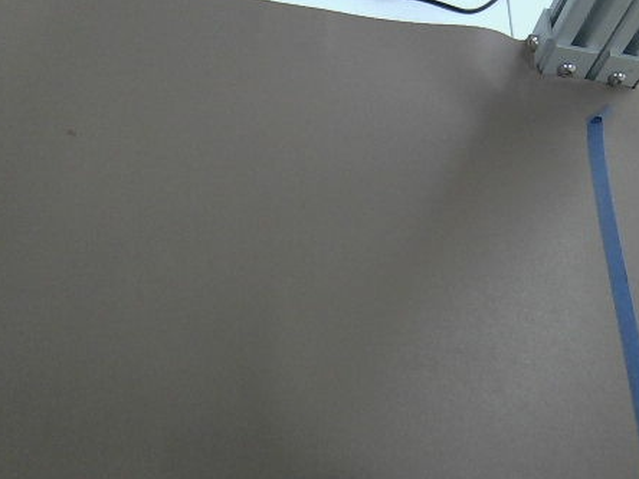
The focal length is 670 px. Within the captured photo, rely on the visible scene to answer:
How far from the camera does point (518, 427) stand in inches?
11.17

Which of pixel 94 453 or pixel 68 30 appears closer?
pixel 94 453

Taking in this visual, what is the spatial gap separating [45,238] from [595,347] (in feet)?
0.84

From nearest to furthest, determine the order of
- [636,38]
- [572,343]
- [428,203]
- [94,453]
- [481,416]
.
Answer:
[94,453] → [481,416] → [572,343] → [428,203] → [636,38]

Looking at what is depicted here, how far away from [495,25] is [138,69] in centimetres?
35.0

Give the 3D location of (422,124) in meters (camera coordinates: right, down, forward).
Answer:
(0.057, -0.064, 0.370)

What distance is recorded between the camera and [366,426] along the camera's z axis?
0.909 feet

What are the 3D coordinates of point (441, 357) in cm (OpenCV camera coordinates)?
(5.5, 5.3, 29.8)

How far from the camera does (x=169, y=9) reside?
1.288 ft

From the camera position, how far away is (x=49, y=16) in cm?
37.8

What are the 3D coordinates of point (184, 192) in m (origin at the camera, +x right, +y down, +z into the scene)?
(-0.064, -0.023, 0.329)

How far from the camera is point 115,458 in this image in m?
0.26

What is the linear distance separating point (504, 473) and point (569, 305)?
0.304 ft

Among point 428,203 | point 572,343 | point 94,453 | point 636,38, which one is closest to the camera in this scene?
point 94,453

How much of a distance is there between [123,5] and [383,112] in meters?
0.16

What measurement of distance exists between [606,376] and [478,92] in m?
0.18

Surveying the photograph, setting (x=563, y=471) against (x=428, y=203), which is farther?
(x=428, y=203)

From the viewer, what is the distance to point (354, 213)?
0.33 meters

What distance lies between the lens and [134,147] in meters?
0.34

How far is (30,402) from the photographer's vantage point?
0.27 metres

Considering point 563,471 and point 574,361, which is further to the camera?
point 574,361

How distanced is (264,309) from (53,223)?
10.2 centimetres

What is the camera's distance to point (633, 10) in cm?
35.5
